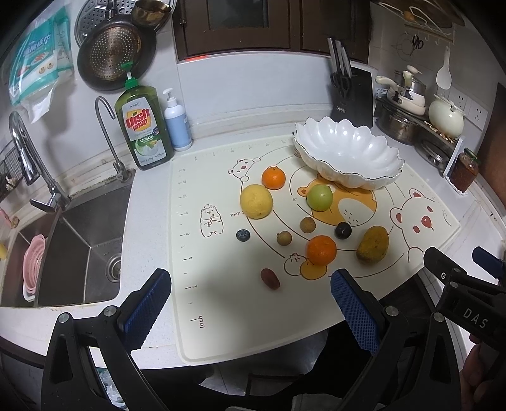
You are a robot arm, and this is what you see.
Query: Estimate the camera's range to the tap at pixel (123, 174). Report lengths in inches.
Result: 18.0 in
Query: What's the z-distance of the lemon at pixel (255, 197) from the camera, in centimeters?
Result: 30.5 cm
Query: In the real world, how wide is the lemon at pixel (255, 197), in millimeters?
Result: 53 mm
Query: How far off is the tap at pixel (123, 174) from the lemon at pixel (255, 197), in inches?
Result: 16.0 in
